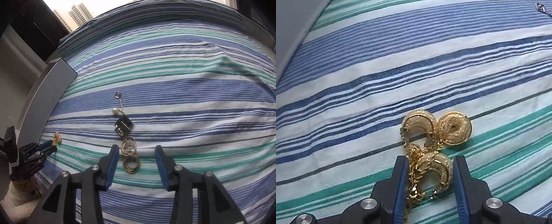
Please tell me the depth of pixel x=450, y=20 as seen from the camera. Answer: Approximately 19.3 centimeters
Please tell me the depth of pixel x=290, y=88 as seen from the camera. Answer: Approximately 15.9 centimeters
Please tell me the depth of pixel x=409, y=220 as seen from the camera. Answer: Approximately 11.6 centimeters
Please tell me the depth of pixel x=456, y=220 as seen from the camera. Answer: Approximately 11.5 centimeters
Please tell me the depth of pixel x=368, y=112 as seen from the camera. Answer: Approximately 14.9 centimeters
